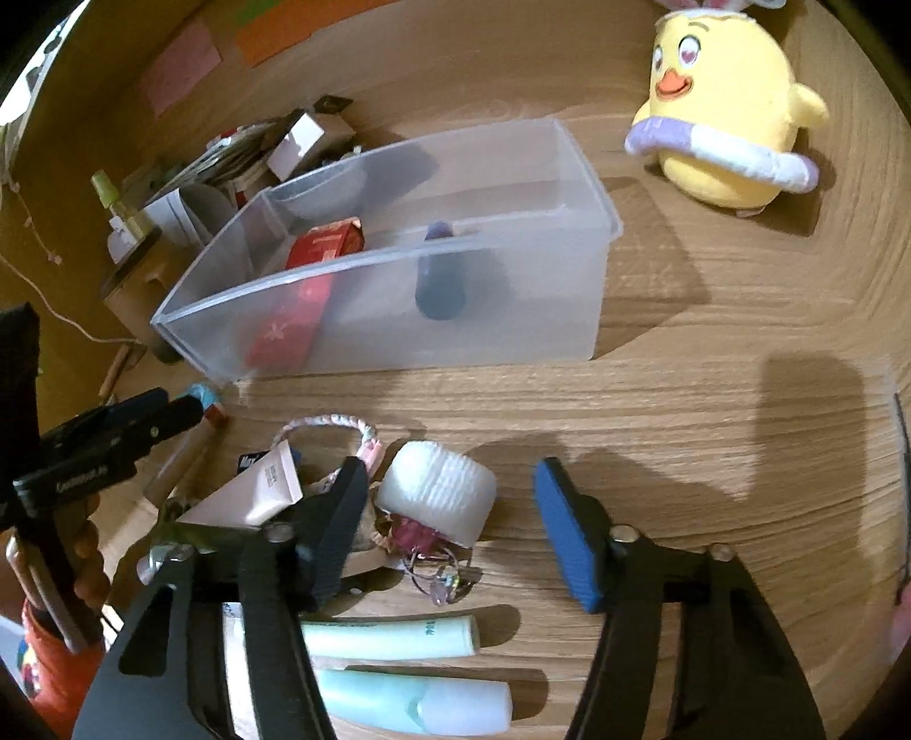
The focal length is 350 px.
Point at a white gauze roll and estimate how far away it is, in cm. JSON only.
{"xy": [434, 486], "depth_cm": 10.4}
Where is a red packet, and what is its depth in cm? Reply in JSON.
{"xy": [289, 332], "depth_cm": 16.7}
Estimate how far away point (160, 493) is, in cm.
15.3
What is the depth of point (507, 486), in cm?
13.5
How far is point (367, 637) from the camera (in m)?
0.098
